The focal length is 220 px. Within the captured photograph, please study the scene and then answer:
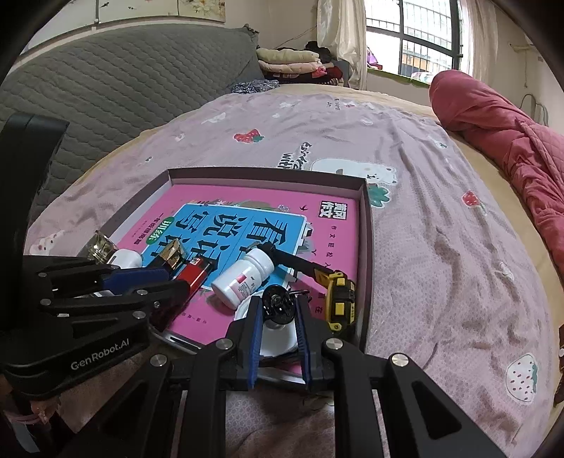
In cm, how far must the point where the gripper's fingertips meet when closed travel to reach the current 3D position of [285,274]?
5.4

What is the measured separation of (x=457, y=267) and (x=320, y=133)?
393 mm

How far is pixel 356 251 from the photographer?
0.19 metres

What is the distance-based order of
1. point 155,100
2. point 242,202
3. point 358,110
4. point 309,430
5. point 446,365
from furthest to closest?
point 155,100, point 358,110, point 242,202, point 446,365, point 309,430

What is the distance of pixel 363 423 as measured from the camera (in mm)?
39

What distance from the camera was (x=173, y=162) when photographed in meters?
0.38

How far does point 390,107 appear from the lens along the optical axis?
0.70m

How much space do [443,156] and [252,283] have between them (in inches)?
19.93

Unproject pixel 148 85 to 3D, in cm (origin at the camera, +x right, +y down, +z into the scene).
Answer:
(-54.2, -66.5, 57.6)

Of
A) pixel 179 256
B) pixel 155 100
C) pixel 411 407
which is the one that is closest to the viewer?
pixel 411 407

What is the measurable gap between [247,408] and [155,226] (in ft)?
0.76

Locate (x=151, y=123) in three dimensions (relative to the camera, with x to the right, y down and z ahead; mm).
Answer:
(-528, -505, 664)

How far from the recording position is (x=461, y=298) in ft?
0.49

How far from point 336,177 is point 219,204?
0.15 metres

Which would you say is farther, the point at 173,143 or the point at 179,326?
the point at 173,143

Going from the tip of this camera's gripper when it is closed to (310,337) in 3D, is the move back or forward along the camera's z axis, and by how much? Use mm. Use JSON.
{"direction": "back", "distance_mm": 47}

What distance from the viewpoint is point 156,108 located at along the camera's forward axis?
2.179ft

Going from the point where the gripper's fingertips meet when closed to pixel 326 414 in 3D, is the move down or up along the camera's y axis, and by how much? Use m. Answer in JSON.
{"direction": "down", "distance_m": 0.067}

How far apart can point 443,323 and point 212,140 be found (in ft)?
1.78

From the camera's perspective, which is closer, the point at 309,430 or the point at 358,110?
the point at 309,430

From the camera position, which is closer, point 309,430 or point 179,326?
point 309,430

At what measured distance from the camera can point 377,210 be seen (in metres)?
0.25

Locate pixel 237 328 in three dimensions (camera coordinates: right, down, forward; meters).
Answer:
(-0.019, 0.036, 0.090)

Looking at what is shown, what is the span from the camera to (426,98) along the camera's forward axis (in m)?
1.70

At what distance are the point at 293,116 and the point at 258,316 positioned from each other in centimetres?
57.5

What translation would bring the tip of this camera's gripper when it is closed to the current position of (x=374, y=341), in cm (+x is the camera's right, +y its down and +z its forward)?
(6.8, 3.4, 0.8)

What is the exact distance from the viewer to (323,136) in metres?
0.43
